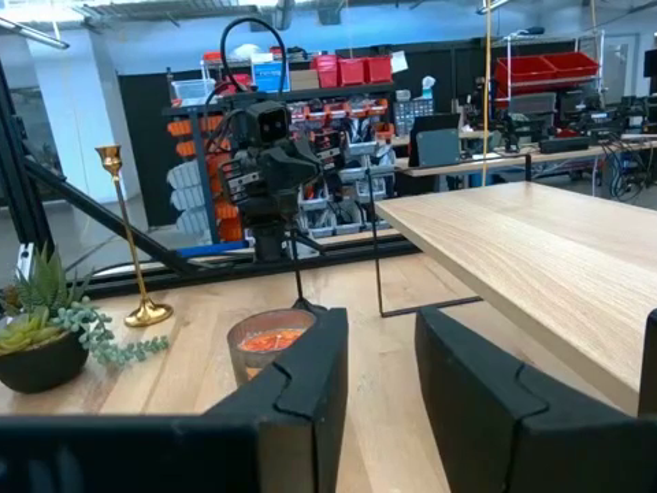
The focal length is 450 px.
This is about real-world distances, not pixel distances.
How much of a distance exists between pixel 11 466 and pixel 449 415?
6.7 centimetres

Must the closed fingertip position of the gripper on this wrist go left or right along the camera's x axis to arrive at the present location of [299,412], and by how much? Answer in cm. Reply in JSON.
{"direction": "left", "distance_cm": 1.7}

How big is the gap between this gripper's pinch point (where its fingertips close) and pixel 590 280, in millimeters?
195

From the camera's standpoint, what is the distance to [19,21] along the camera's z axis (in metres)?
4.19

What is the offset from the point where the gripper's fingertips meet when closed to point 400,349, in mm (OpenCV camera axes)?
(66, 93, 374)

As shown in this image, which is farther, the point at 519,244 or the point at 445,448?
the point at 519,244

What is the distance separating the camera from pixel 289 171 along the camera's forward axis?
55.7 cm

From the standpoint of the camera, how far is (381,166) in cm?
238.4

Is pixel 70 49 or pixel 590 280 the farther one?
pixel 70 49

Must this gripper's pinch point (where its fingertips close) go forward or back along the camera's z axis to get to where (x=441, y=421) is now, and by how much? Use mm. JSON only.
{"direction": "back", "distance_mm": 23}

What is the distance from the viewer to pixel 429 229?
1.277 feet

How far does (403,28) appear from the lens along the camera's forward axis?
171.29 inches

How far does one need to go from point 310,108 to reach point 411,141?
1.878 ft

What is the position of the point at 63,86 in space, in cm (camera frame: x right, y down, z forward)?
(-258.9, -155.8, 438.1)

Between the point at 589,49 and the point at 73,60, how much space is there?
506.0cm

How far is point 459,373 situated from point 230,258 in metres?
0.78

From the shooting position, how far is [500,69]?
4.28m

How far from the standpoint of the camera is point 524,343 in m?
0.47

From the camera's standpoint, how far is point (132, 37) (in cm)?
437.1

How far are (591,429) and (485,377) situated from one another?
2.5 cm

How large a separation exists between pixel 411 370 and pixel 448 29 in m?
4.66

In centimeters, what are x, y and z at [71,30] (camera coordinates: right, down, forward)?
(-246.5, -207.1, 430.8)

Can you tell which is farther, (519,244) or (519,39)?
(519,39)

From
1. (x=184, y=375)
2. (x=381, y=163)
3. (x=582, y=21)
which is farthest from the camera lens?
(x=582, y=21)

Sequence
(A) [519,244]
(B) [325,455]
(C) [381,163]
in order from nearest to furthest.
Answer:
(B) [325,455]
(A) [519,244]
(C) [381,163]

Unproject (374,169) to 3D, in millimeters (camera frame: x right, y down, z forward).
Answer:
(245, -409, 2362)

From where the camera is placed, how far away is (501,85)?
4.30 meters
